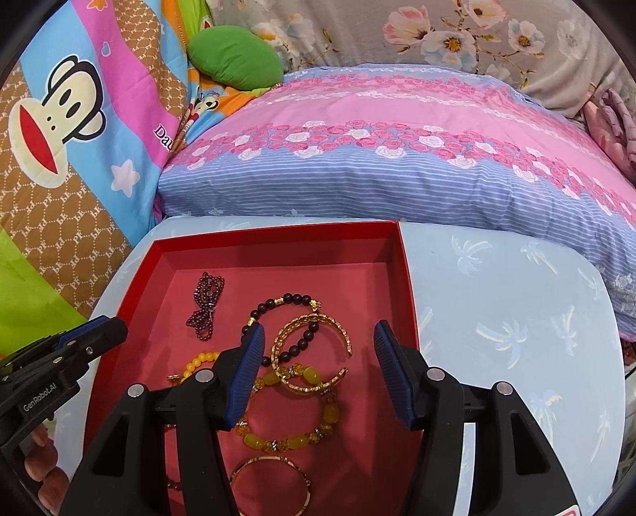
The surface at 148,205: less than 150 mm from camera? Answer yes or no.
no
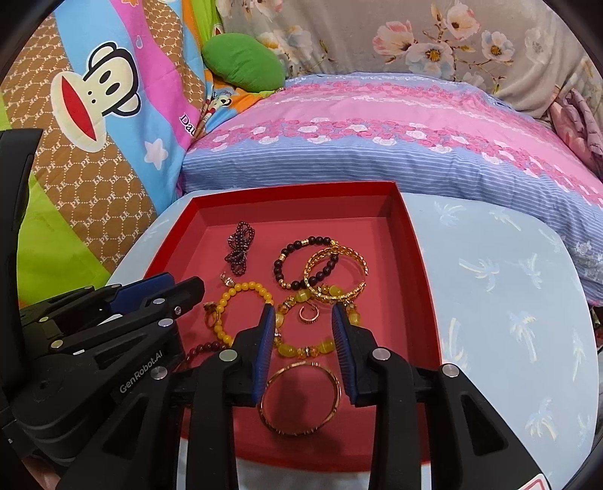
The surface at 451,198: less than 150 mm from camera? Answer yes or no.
no
